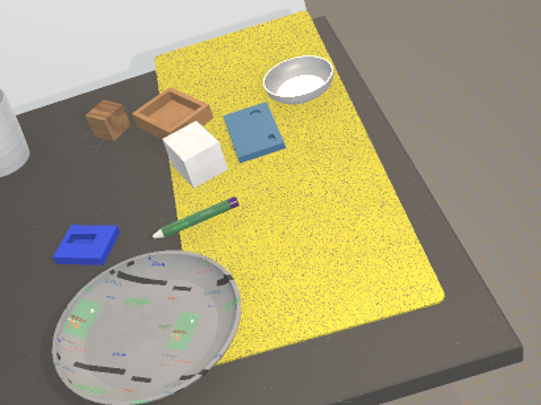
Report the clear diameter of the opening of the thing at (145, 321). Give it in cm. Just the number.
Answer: 20.6
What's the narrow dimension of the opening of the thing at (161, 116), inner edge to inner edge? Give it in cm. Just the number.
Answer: 5.9
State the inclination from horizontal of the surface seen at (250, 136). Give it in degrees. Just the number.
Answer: 0
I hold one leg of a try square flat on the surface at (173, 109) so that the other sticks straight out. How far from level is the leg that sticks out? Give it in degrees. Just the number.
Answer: 89
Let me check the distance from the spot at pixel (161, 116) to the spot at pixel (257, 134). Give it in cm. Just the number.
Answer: 17.4
